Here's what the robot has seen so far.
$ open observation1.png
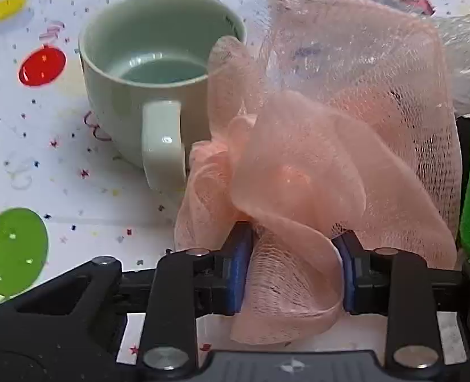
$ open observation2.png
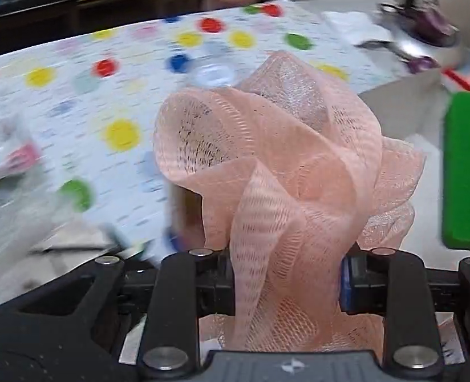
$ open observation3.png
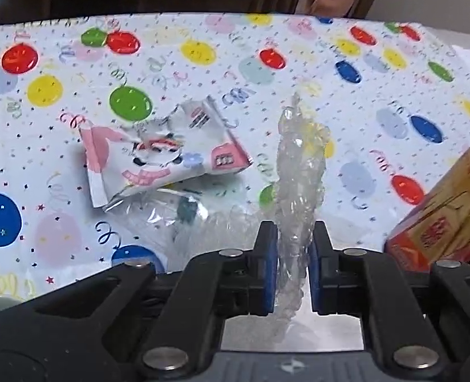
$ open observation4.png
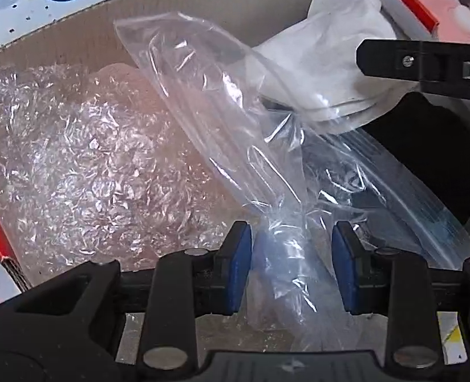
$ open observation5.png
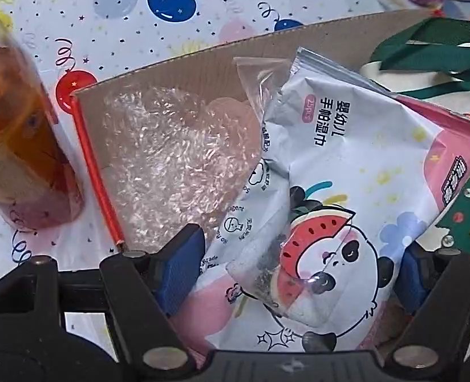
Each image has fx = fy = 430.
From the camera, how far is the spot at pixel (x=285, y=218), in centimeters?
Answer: 13.3 cm
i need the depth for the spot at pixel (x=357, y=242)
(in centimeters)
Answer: 11.9 cm
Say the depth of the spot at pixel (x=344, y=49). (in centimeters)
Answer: 29.0 cm
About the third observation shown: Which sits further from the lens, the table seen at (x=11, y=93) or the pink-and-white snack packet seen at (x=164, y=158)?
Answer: The table
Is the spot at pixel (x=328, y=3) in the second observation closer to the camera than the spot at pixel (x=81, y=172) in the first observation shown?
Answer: No
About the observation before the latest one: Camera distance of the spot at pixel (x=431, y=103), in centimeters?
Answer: 25.6 cm
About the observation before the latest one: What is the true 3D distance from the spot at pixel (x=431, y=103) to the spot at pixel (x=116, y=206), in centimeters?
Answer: 20.9 cm
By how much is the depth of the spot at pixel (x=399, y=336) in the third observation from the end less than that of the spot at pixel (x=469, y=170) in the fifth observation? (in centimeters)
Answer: 6.0 cm
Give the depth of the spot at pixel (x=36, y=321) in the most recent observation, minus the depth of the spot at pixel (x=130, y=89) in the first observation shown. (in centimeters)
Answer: -10.7 cm
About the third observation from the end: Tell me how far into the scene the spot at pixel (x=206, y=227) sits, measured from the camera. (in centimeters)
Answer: 34.6 cm
